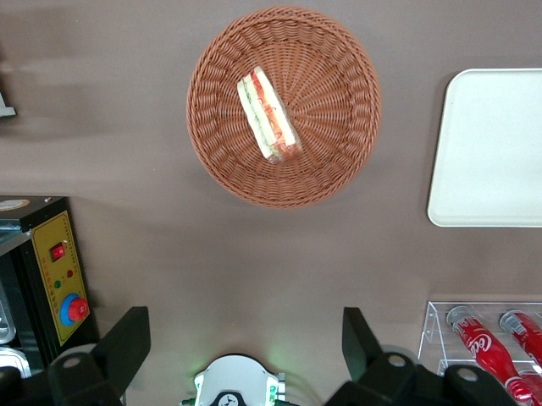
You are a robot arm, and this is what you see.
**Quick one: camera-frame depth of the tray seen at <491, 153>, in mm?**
It's roughly 555 mm from the lens.

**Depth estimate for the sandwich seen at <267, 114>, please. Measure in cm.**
Looks like 45.5 cm.

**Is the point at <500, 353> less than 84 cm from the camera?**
Yep.

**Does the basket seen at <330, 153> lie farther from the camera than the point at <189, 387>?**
Nope.

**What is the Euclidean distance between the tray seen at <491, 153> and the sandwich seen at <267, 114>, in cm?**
About 39.4 cm, straight-line.

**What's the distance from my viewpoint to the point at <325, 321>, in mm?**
It's 687 mm away.

